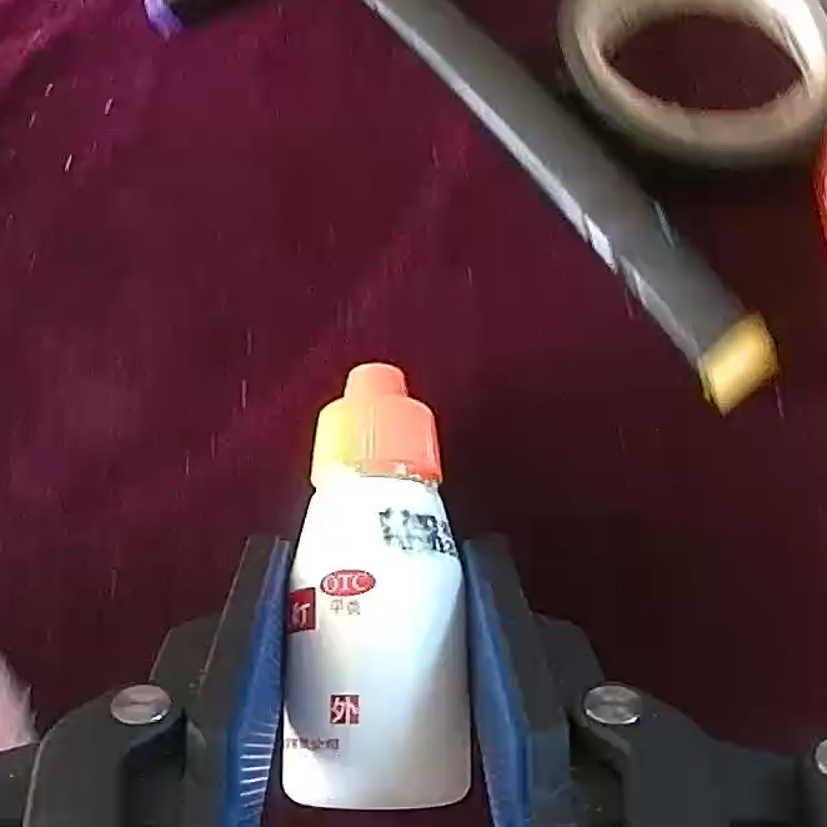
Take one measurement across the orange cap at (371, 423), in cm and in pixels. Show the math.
Real size ≈ 1.8 cm
Opposite edges: (317, 424), (433, 423)
Apparent size = √((433 - 317)² + (424 - 423)²) = 116 px
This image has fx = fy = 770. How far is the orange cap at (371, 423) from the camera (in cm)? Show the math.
Distance = focal length × real size / apparent size = 770 × 1.8 / 116 = 11.9 cm
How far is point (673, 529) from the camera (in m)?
0.119
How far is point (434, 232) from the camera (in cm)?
14.9
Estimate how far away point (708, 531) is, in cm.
11.7
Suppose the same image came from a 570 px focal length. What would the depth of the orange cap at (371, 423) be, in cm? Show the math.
Distance = focal length × real size / apparent size = 570 × 1.8 / 116 = 8.8 cm
